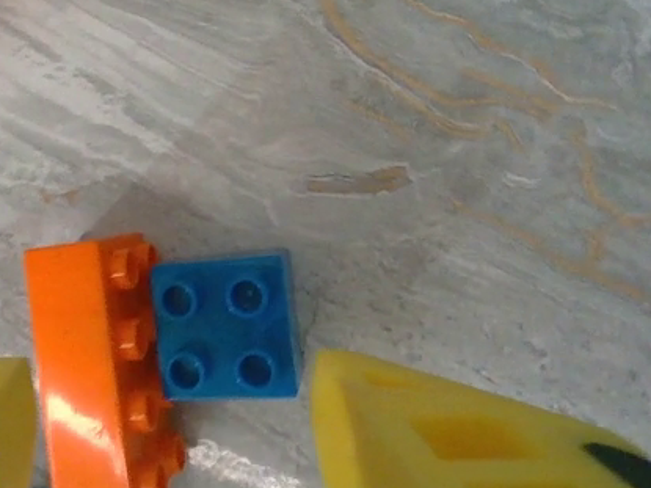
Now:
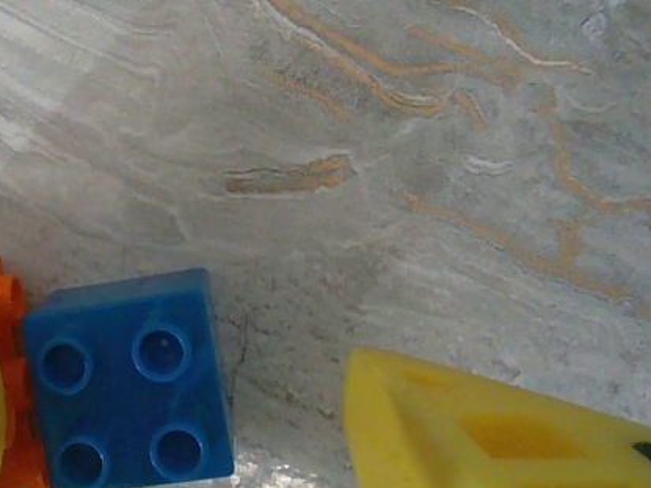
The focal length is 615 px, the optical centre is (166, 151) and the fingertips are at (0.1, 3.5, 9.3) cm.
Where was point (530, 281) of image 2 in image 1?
[557, 278]
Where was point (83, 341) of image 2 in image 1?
[192, 285]
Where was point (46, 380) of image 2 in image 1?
[164, 310]
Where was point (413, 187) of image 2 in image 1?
[458, 195]
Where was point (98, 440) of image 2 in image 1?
[197, 356]
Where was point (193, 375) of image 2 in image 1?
[269, 317]
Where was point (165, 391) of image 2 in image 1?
[248, 325]
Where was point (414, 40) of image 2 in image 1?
[464, 78]
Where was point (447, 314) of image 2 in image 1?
[484, 300]
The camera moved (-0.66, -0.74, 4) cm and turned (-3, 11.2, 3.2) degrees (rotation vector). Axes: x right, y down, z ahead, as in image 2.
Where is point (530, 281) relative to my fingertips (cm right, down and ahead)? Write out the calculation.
Same point in image 1: (557, 278)
Lens distortion: small
With the camera's turn undone = (557, 278) rotated by (3, -11.2, -3.2) degrees = (408, 218)
Disparity in x = 408 - 530 = -122 px
Pixels from centre = 408 - 166 = 242 px
Depth = (focal length * move right - pixels from centre * move ahead) / disparity = (615 * (-0.66) - 242 * 4) / (-122) = (-405.9 - 968) / (-122) = -1373.9 / (-122) = 11.3 cm
Right of the camera = (x - centre x) * depth / focal length = (530 - 166) * 11.3 / 615 = 6.7 cm
Down from the camera = (y - centre y) * depth / focal length = (281 - 151) * 11.3 / 615 = 2.4 cm
Offset = (right, down, depth) - fingertips = (6.7, 2.4, 11.3) - (0.1, 3.5, 9.3) = (6.6, -1.1, 2.0) cm
Between the fingers? no
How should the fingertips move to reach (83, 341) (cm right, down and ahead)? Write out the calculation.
Same point in image 1: (192, 285)
Lens distortion: small
With the camera's turn undone = (192, 285) rotated by (3, -11.2, -3.2) degrees = (78, 254)
Disparity in y = 254 - 341 = -87 px
Pixels from centre = 254 - 151 = 103 px
Depth = (focal length * move down - pixels from centre * move ahead) / disparity = (615 * (-0.74) - 103 * 4) / (-87) = (-455.1 - 412) / (-87) = -867.1 / (-87) = 10.0 cm
Right of the camera = (x - centre x) * depth / focal length = (83 - 166) * 10.0 / 615 = -1.3 cm
Down from the camera = (y - centre y) * depth / focal length = (341 - 151) * 10.0 / 615 = 3.1 cm
Offset = (right, down, depth) - fingertips = (-1.3, 3.1, 10.0) - (0.1, 3.5, 9.3) = (-1.4, -0.4, 0.7) cm
Between the fingers? maybe
